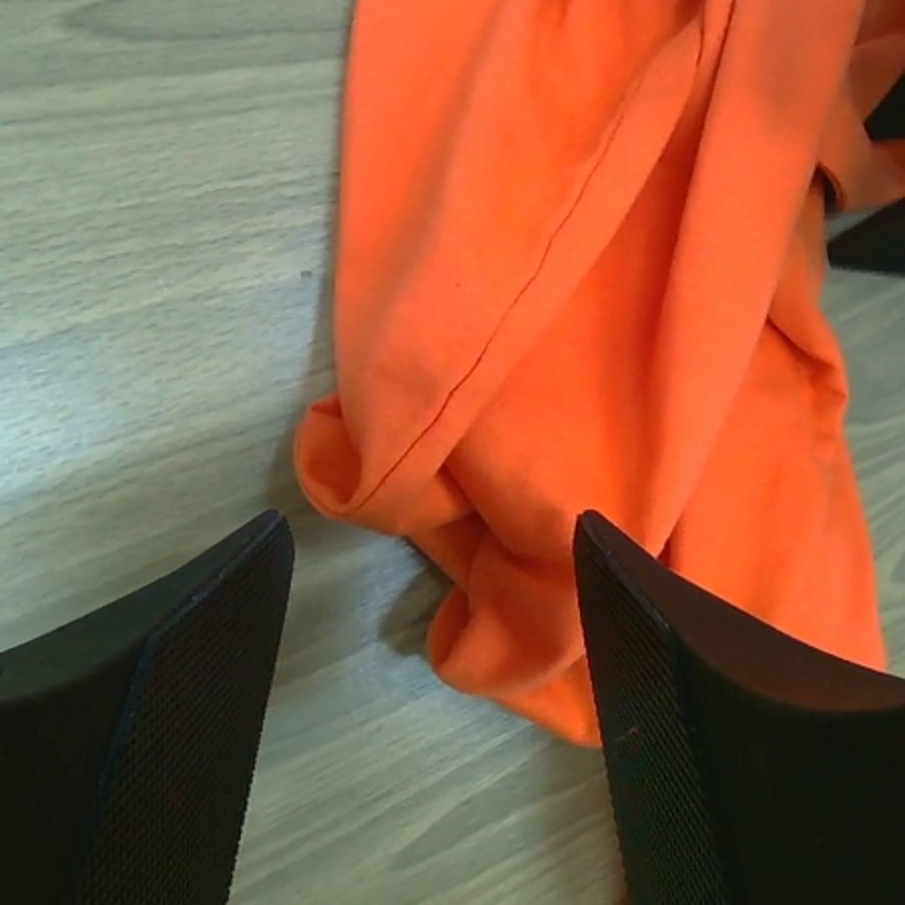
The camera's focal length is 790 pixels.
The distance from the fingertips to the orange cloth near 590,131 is 10.6 cm.
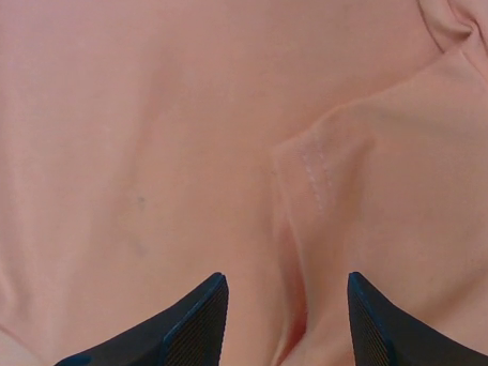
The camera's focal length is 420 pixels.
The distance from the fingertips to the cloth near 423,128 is 7.4 cm.
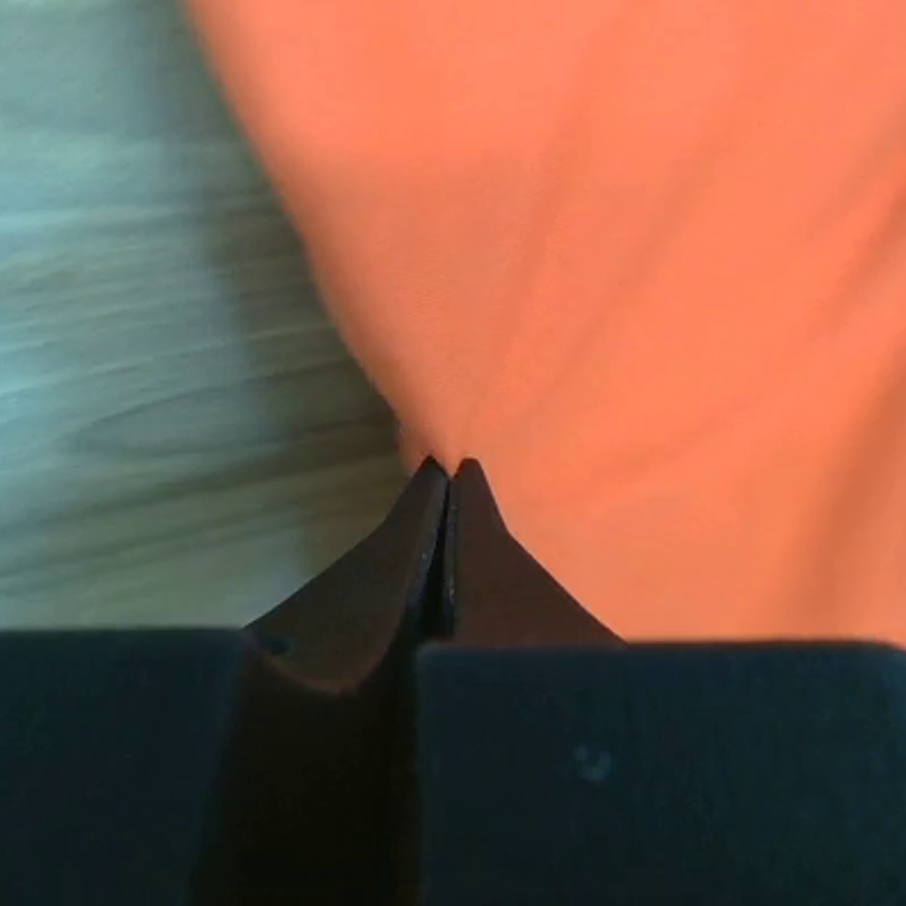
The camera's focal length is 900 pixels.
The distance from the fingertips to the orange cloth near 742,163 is 12.4 cm.
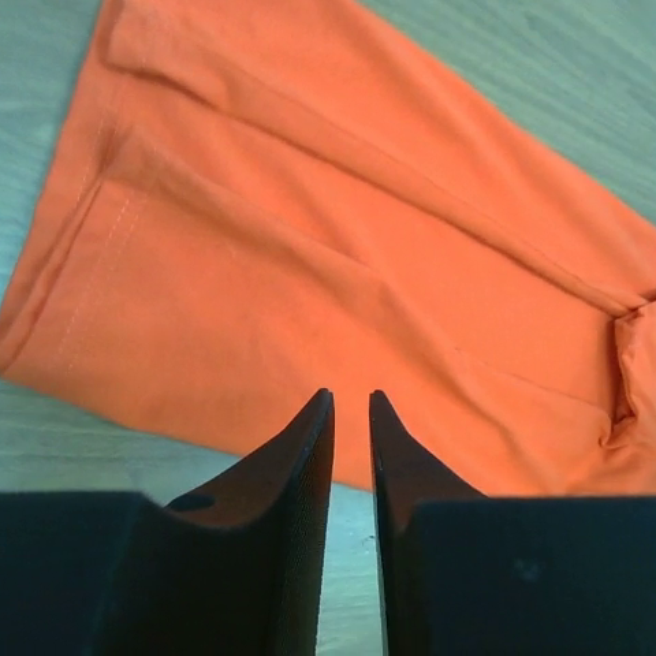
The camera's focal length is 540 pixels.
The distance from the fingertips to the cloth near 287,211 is 13.2 cm.
